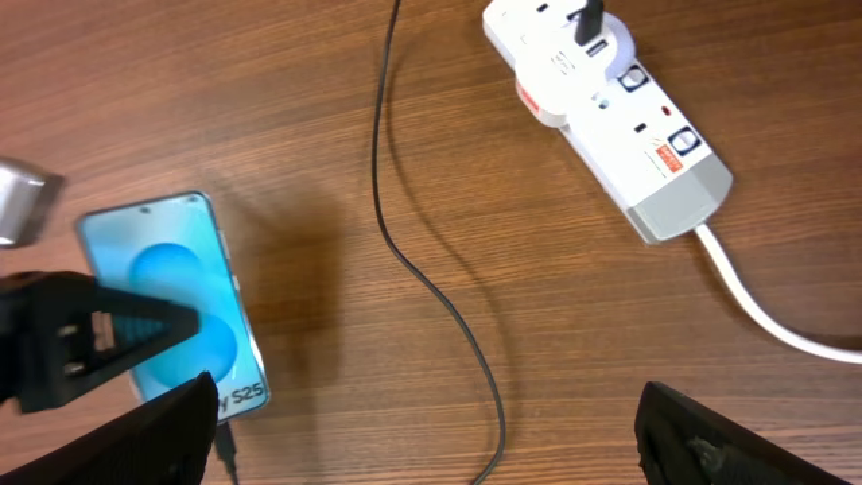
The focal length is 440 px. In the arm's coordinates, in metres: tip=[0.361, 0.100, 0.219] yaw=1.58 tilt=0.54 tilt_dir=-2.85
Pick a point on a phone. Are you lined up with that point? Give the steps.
Phone: pixel (151, 240)
Going straight down, the gripper lands at: (478, 318)
Offset right in the picture: about -0.183 m
Offset up in the picture: about 0.048 m
Picture right, in the arm's axes = (cos(yaw), sin(yaw)) = (cos(1.58), sin(1.58)) = (-0.009, 1.000)
Picture up, in the arm's axes = (-sin(yaw), cos(yaw)) = (-1.000, -0.009)
Move = offset right * picture right + offset up * picture up = -0.183 * (-0.009, 1.000) + 0.048 * (-1.000, -0.009) = (-0.046, -0.183) m
Target = tip + move = (0.361, 0.100) + (-0.046, -0.183) = (0.315, -0.083) m
Distance to move = sqrt((-0.046)^2 + (-0.183)^2) = 0.189 m
Lined up (within 0.02 m)? 0.189 >= 0.02, so no
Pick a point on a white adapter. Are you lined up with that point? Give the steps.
White adapter: pixel (587, 89)
Going straight down, the gripper lands at: (478, 318)
Offset right in the picture: about 0.069 m
Offset up in the picture: about 0.142 m
Picture right, in the arm's axes = (cos(yaw), sin(yaw)) = (cos(1.58), sin(1.58)) = (-0.009, 1.000)
Picture up, in the arm's axes = (-sin(yaw), cos(yaw)) = (-1.000, -0.009)
Move = offset right * picture right + offset up * picture up = 0.069 * (-0.009, 1.000) + 0.142 * (-1.000, -0.009) = (-0.143, 0.068) m
Target = tip + move = (0.361, 0.100) + (-0.143, 0.068) = (0.218, 0.168) m
Distance to move = sqrt((-0.143)^2 + 0.068^2) = 0.158 m
Lined up (within 0.02 m)? 0.158 >= 0.02, so no
